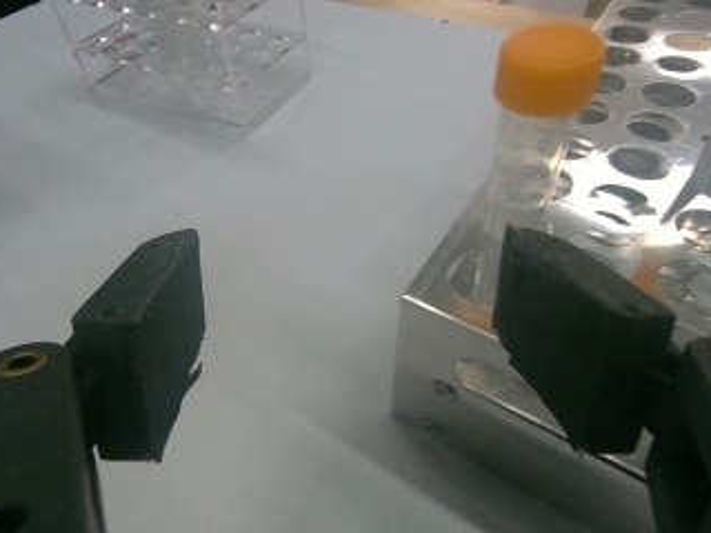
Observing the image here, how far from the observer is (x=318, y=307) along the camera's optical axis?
0.721 feet

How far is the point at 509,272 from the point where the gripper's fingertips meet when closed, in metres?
0.034

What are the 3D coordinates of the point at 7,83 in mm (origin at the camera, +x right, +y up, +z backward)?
(-283, 149, -367)

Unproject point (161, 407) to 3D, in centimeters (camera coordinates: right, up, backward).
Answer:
(-3.1, -2.3, -7.5)

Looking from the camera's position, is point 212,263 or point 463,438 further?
point 212,263

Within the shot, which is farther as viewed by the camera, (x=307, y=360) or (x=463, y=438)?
(x=307, y=360)

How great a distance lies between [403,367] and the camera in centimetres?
15.5

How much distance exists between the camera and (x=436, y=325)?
0.131 metres

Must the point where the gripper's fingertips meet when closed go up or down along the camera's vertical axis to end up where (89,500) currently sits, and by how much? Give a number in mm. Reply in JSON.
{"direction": "down", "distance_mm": 17}

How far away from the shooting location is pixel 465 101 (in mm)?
328

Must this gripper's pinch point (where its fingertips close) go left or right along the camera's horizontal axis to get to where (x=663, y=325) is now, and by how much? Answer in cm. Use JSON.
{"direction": "right", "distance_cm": 4.6}

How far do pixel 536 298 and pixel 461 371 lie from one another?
0.178 feet

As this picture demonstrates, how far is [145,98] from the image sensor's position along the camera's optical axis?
0.341m

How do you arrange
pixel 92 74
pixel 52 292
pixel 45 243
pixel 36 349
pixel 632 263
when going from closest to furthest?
pixel 36 349
pixel 632 263
pixel 52 292
pixel 45 243
pixel 92 74

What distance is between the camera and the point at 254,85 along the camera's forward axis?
321mm

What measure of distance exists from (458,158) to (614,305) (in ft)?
0.729

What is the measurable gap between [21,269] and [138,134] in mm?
123

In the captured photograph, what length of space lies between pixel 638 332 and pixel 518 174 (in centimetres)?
6.0

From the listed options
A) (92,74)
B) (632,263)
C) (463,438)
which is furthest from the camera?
(92,74)

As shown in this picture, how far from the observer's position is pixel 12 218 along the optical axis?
0.263m

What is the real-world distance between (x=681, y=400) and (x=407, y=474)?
118 mm

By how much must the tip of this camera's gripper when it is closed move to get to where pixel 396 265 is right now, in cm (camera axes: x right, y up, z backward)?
(2.0, 0.7, -12.3)

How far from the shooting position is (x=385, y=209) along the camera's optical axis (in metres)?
0.261

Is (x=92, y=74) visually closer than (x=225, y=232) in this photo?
No

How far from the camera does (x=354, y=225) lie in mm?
254

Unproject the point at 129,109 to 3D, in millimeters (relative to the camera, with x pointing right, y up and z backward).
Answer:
(-163, 113, -334)

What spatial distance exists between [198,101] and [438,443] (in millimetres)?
258
